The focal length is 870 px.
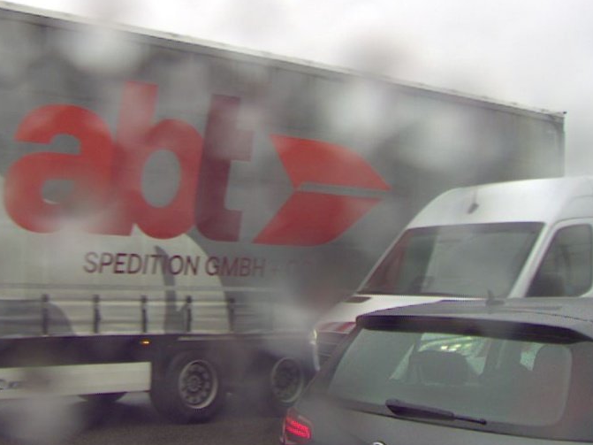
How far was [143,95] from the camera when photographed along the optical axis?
9.24 m

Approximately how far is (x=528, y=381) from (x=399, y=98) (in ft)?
30.2

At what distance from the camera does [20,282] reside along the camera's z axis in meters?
8.12

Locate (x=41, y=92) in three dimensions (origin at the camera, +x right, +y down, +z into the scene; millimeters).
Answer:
(-2477, -1238, 8304)

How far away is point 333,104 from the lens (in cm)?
1099

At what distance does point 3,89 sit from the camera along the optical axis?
8027mm

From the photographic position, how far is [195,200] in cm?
962

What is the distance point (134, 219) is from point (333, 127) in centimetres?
304

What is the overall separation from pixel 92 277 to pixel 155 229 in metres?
0.96

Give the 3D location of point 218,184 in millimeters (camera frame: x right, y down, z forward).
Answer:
(-895, -416, 9870)

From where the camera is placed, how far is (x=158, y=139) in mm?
9259

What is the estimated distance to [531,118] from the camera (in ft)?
44.9

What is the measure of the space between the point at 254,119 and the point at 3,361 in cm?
422

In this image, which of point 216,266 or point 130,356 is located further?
point 216,266

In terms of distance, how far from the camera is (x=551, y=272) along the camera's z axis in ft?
29.4

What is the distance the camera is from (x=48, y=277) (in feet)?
27.3

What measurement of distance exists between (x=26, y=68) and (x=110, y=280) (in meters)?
2.22

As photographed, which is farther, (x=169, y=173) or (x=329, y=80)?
(x=329, y=80)

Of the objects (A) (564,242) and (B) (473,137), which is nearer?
(A) (564,242)

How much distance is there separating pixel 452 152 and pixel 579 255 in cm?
320

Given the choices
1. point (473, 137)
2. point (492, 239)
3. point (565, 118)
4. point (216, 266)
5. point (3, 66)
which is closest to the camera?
point (3, 66)

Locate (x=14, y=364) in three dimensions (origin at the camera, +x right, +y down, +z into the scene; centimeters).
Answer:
(-357, 173, 1058)

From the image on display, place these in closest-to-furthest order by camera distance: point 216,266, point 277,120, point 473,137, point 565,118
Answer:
point 216,266 → point 277,120 → point 473,137 → point 565,118
